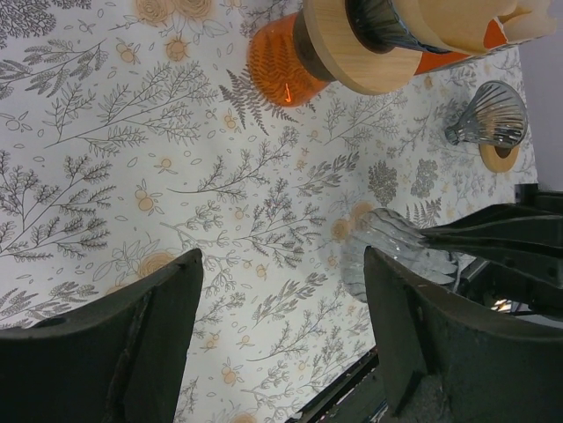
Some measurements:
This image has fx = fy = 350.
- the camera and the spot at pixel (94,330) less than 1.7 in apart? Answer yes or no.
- no
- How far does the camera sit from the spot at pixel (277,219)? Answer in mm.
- 390 mm
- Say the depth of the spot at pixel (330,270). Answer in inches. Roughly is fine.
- 17 in
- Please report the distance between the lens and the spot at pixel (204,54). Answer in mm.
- 337 mm
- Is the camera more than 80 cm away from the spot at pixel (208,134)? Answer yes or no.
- no
